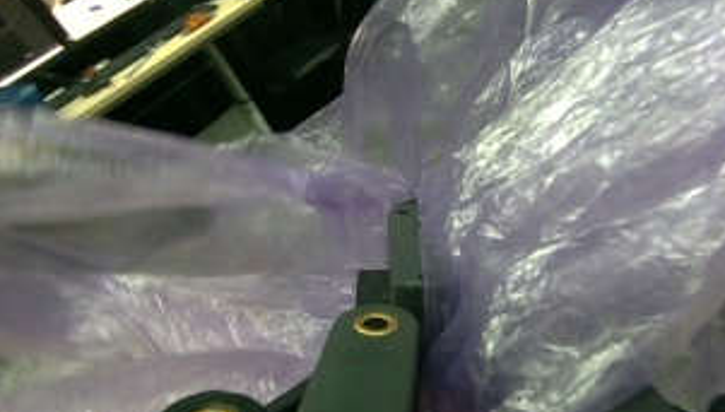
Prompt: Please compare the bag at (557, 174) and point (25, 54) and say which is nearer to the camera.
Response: The bag at (557, 174) is the nearer one.

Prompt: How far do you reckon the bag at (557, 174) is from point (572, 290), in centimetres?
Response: That's roughly 2.0 centimetres.

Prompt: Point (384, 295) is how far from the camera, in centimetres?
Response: 9.3 centimetres, roughly.

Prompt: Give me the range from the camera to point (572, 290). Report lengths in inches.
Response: 2.7 inches from the camera.

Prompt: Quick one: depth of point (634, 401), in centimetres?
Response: It's about 5.9 centimetres away.

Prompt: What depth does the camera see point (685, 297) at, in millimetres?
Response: Roughly 65 millimetres from the viewpoint.

